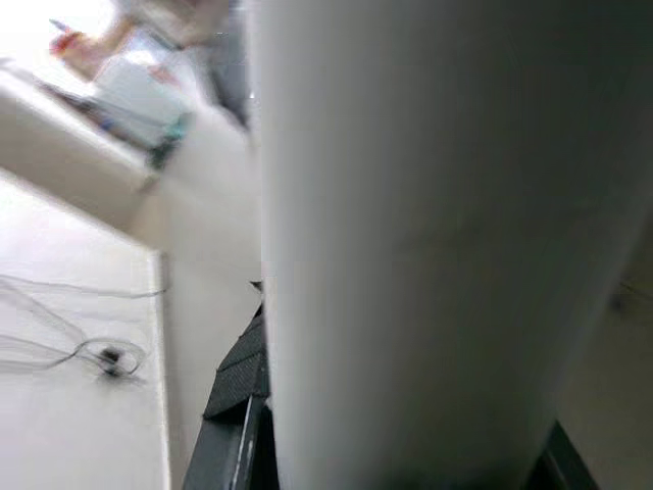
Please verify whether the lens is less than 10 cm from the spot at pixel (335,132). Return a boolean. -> True
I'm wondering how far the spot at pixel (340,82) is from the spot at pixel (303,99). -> 0.5 cm.
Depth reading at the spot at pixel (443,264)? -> 5.4 cm.
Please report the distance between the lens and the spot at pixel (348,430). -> 6.7 cm.
